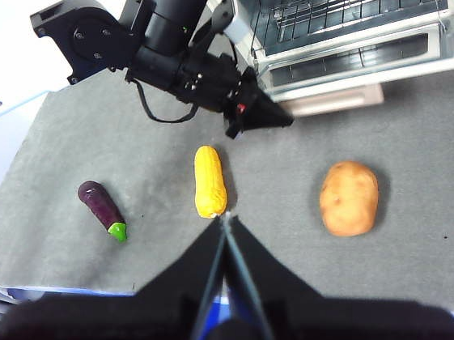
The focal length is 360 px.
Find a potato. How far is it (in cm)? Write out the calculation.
Position in the image: (349, 195)
Opposite edges: (349, 161), (349, 235)
Span in pixels = 235 - 161 = 74 px
Physical span ≈ 8.5 cm
Depth = focal length · physical span / span in pixels = 360 · 8.5 / 74 = 41.4 cm
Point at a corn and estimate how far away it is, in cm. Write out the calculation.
Position in the image: (210, 191)
Opposite edges: (196, 182), (224, 181)
Span in pixels = √((224 - 196)² + (182 - 181)²) = 28 px
Physical span ≈ 4.1 cm
Depth = focal length · physical span / span in pixels = 360 · 4.1 / 28 = 52.7 cm
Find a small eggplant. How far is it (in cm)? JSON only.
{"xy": [91, 193], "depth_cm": 65.3}
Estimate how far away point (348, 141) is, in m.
0.490
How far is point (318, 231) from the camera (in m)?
0.449
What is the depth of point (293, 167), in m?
0.513
